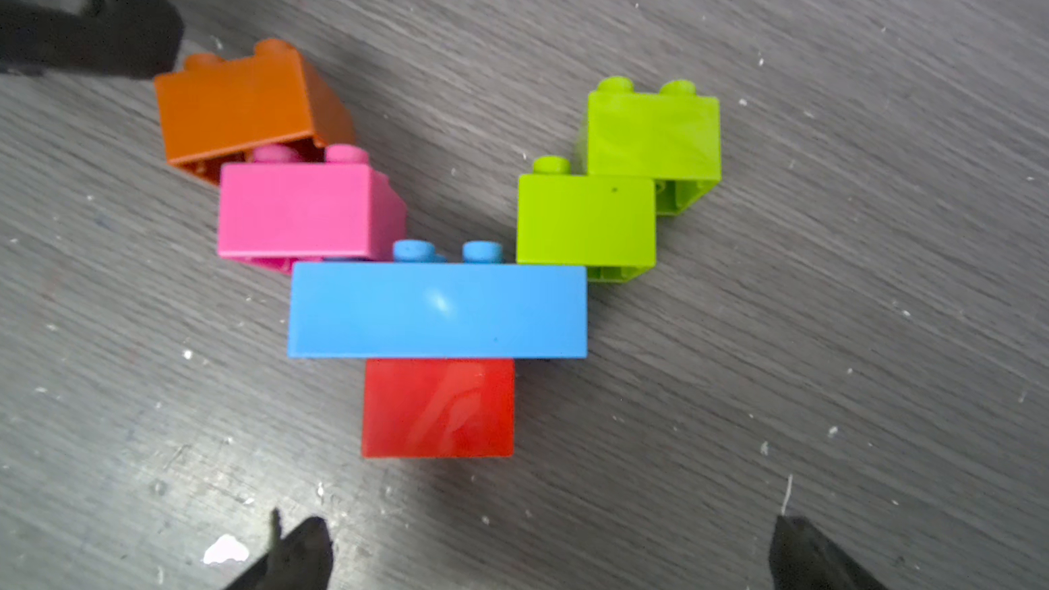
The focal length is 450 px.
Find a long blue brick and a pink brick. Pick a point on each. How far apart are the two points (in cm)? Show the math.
Long blue brick: at (365, 308), depth ≈ 9.5 cm
Pink brick: at (298, 213), depth ≈ 9.6 cm
Difference in the image plane ≈ 2.4 cm
Depth difference = 9.6 − 9.5 = 0.1 cm
Distance = √(difference in the image plane² + depth difference²) = √(2.4² + 0.1²) = 2.4 cm
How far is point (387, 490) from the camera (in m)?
0.121
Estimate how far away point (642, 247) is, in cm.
10.0
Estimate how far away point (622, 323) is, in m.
0.129
